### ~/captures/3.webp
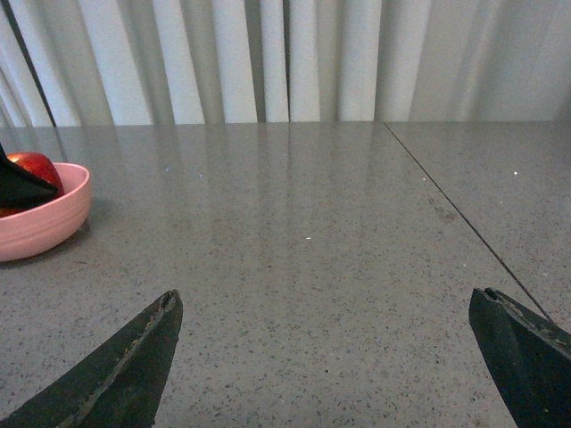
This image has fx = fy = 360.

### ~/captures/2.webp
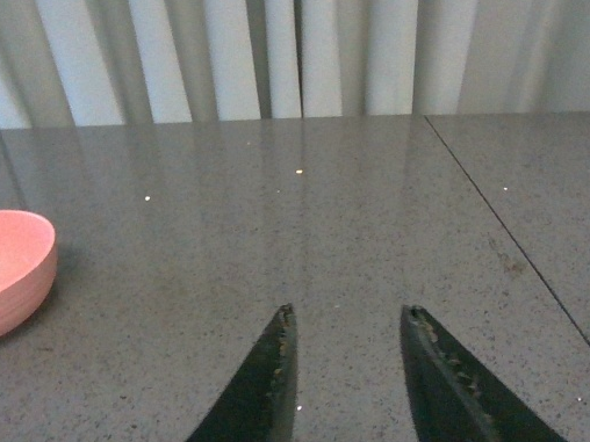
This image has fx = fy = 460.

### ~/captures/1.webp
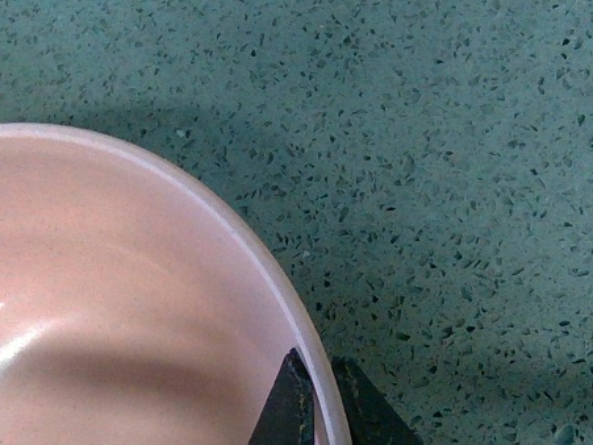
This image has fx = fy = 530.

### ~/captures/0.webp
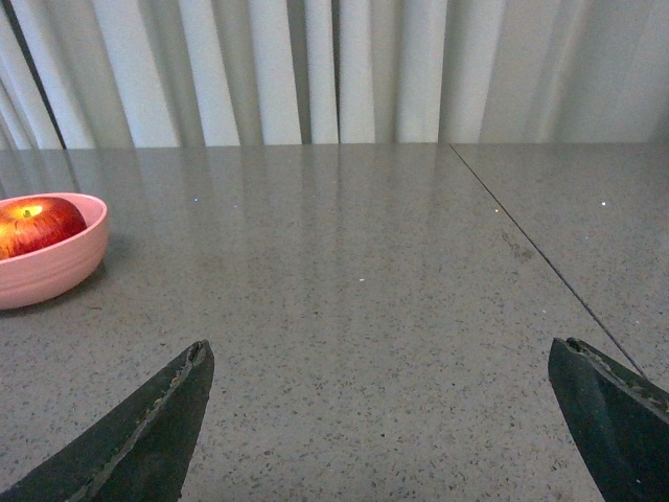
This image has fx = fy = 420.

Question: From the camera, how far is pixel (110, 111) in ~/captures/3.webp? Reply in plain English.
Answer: From where the picture was taken, pixel (110, 111) in ~/captures/3.webp is about 0.742 meters away.

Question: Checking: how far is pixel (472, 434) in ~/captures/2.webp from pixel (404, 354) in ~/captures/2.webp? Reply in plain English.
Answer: The distance separating pixel (472, 434) in ~/captures/2.webp and pixel (404, 354) in ~/captures/2.webp is roughly 0.025 meters.

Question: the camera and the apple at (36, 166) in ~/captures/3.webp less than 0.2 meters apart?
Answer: No.

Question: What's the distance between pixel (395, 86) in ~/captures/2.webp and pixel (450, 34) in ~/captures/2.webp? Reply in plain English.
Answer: The distance separating pixel (395, 86) in ~/captures/2.webp and pixel (450, 34) in ~/captures/2.webp is roughly 0.107 meters.

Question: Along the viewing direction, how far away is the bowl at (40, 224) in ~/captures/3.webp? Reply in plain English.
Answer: In camera coordinates, the bowl at (40, 224) in ~/captures/3.webp has a depth of 0.294 meters.

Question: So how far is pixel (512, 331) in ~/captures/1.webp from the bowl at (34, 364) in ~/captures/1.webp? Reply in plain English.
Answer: In the real scene, pixel (512, 331) in ~/captures/1.webp and the bowl at (34, 364) in ~/captures/1.webp are separated by 0.123 meters, point to point.

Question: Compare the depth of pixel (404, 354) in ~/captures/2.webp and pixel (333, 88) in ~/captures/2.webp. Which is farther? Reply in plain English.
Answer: Of the two, pixel (404, 354) in ~/captures/2.webp and pixel (333, 88) in ~/captures/2.webp, the farther is pixel (333, 88) in ~/captures/2.webp.

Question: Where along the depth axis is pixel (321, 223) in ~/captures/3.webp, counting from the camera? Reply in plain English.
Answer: In camera coordinates, pixel (321, 223) in ~/captures/3.webp has a depth of 0.380 meters.

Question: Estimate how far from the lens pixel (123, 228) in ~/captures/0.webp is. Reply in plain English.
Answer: Seen from the camera, pixel (123, 228) in ~/captures/0.webp lies at a depth of 0.447 meters.

